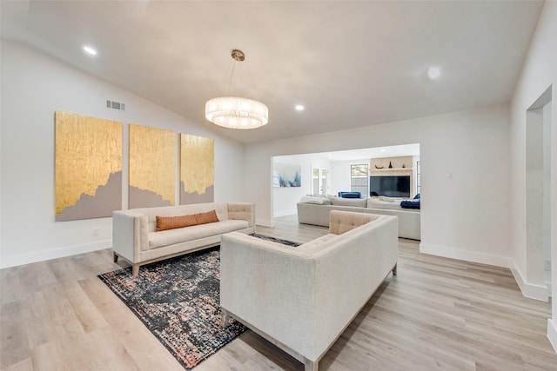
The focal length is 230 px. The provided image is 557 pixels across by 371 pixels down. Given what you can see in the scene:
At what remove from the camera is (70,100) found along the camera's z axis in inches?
152

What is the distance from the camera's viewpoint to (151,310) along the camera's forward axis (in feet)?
7.09

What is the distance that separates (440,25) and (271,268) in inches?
109

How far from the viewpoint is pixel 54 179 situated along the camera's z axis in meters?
3.69

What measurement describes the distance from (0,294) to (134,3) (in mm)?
3537

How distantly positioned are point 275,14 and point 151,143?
3692mm

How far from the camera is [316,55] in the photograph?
2885 millimetres

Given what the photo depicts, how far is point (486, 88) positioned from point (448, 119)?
2.43 ft

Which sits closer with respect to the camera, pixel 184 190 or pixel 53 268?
pixel 53 268

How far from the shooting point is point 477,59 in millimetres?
2557

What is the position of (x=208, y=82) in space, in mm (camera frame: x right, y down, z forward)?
(-1191, -1761, 3830)

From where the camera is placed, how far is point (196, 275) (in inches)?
117

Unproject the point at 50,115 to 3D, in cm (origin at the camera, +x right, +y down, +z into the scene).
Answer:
(-370, -113, 367)

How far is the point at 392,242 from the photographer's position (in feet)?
9.04

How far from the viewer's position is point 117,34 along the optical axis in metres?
3.00

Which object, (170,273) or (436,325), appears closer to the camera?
(436,325)

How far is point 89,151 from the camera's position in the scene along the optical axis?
13.1 feet

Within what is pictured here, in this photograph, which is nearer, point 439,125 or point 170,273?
point 170,273

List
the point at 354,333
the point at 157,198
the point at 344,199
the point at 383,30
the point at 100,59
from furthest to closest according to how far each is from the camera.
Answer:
the point at 344,199 > the point at 157,198 > the point at 100,59 > the point at 383,30 > the point at 354,333

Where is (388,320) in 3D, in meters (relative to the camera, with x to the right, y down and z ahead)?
(0.99, 1.21, 2.03)

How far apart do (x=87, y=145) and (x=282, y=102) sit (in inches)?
140

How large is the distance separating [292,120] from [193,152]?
253cm

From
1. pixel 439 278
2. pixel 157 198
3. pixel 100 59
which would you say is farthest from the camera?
pixel 157 198
